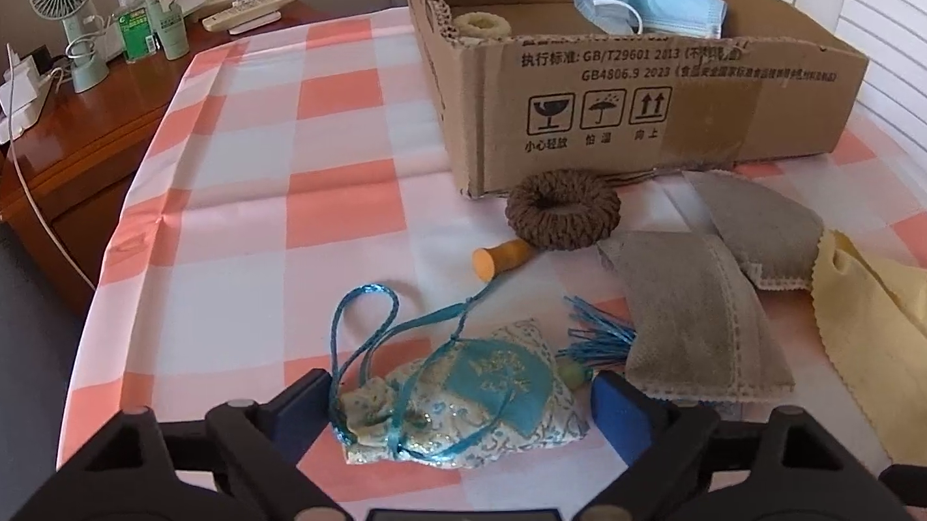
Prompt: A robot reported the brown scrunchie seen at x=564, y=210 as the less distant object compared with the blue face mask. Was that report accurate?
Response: yes

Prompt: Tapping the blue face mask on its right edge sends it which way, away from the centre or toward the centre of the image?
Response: toward the centre

